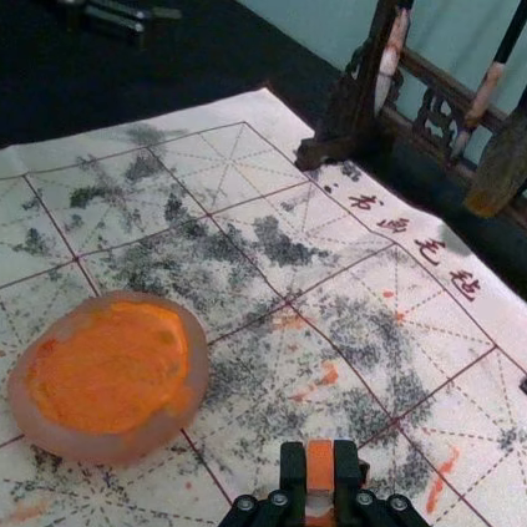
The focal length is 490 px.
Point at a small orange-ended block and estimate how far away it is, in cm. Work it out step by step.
Position in the image: (318, 449)
Edge pixels: (320, 440), (320, 492)
Size in the image = 492 - 440 = 52 px
Actual size ≈ 1.5 cm
Depth = focal length × actual size / size in the image = 490 × 1.5 / 52 = 14.1 cm
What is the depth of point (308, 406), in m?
0.27
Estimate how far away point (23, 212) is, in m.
0.34
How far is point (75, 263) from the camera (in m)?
0.32
